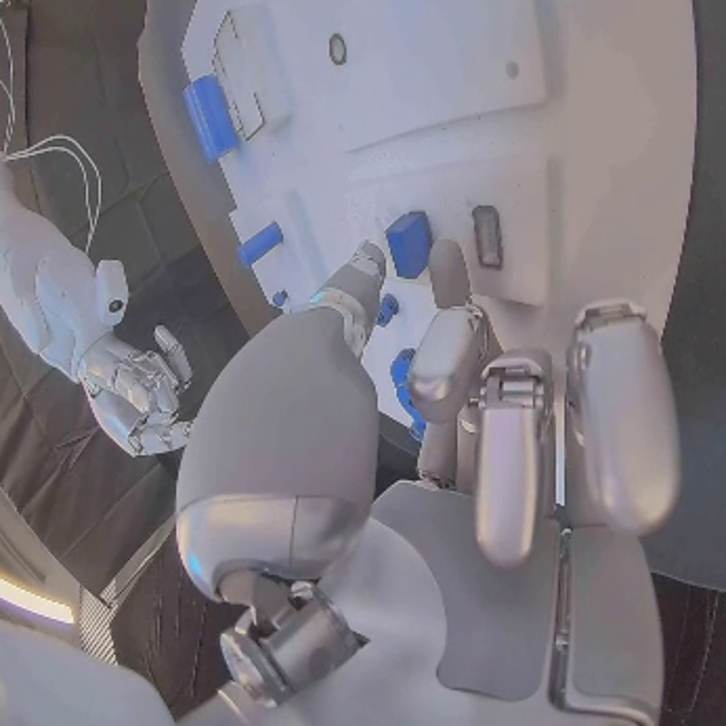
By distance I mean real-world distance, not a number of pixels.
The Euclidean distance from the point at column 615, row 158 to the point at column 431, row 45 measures 2.9 inches.
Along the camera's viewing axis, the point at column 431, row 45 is 3.0 inches out.
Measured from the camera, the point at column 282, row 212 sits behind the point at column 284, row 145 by 1.2 inches.
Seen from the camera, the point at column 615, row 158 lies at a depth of 2.3 inches.
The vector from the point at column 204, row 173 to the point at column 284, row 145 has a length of 10.8 inches.
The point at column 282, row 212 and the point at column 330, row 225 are 1.9 inches apart.
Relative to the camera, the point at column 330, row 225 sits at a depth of 7.6 inches.
